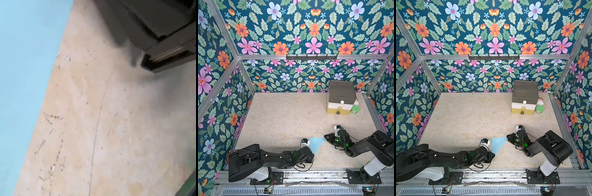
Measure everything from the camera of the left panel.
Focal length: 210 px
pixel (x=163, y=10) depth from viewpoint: 143 mm
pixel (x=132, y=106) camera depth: 216 mm
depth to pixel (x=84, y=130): 152 mm
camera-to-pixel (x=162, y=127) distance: 275 mm
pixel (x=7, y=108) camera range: 98 mm
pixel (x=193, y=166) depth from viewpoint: 361 mm
